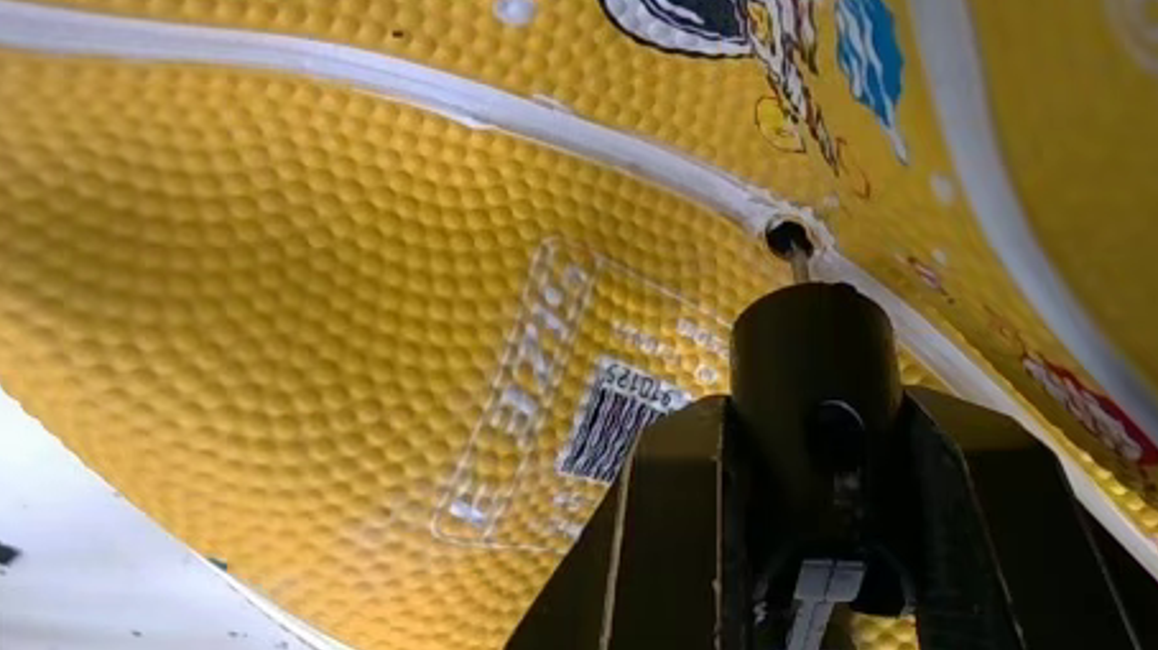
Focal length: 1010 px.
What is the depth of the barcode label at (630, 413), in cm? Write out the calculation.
Physical size ~ 1.4 cm
Opposite edges: (602, 483), (647, 372)
Apparent size = sqrt((647 - 602)**2 + (483 - 372)**2) = 120 px
Distance from the camera = focal length * physical size / apparent size = 1010 * 1.4 / 120 = 11.8 cm
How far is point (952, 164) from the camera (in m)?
0.076
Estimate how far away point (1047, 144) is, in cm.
6.7
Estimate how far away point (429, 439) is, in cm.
10.7
